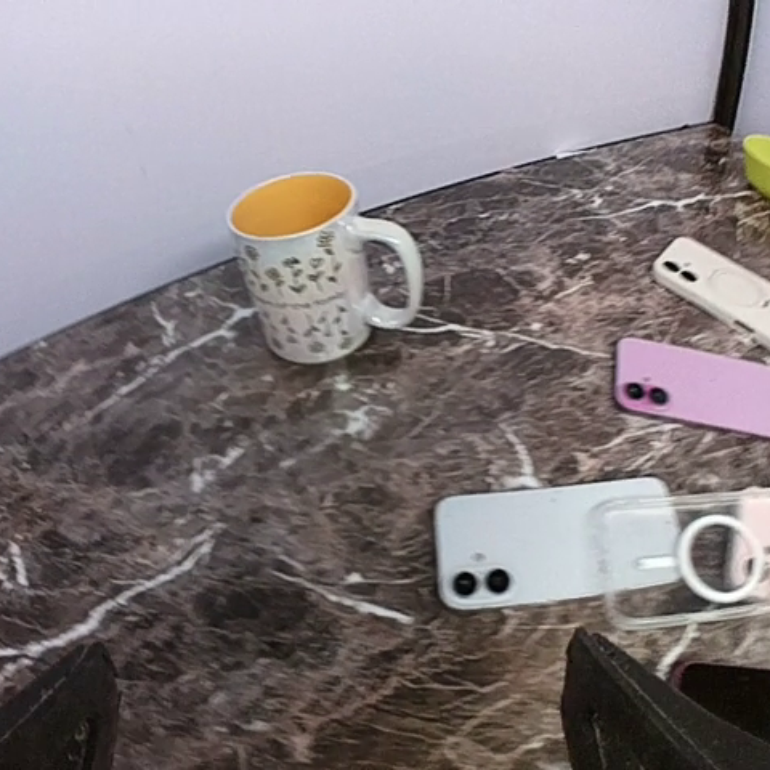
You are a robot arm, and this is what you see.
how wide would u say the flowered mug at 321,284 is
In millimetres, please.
around 112 millimetres
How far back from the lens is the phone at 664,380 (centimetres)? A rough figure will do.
around 34 centimetres
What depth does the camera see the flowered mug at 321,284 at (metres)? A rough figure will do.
around 0.35 metres
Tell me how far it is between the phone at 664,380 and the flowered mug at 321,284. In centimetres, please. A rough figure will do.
around 25 centimetres
